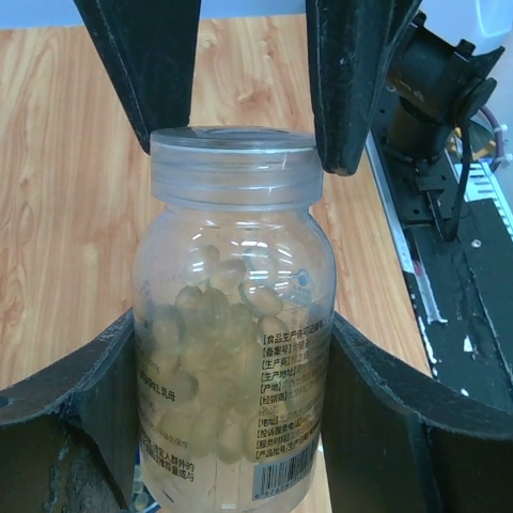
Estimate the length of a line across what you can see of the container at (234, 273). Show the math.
Real size: about 4.6 cm
Edges: (135, 320), (330, 320)
Size in pixels = 330 - 135 = 195 px
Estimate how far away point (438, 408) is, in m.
0.073
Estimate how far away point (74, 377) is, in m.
0.087
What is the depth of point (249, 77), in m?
0.567
